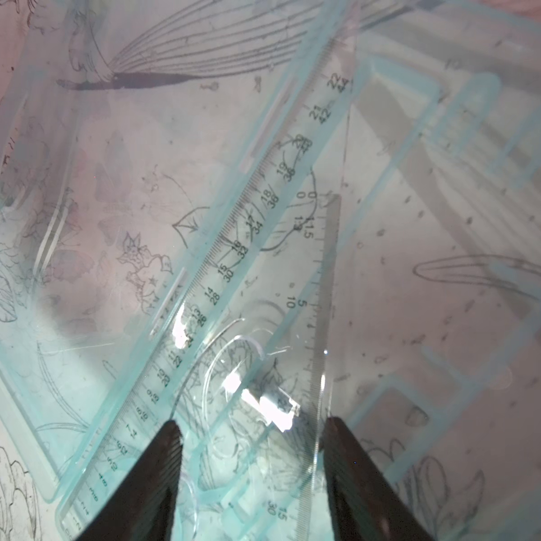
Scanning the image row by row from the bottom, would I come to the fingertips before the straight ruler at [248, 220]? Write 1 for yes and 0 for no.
1.
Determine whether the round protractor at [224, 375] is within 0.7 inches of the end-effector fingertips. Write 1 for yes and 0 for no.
0
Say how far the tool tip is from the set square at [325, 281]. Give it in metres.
The fingertips are 0.054 metres from the set square at [325, 281].
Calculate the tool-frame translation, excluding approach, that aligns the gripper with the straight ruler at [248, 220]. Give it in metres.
In gripper coordinates, pointing the fingers straight at the straight ruler at [248, 220] calls for a shift of 0.002 metres left and 0.049 metres up.
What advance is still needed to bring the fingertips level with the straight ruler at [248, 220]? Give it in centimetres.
5.3 centimetres more.
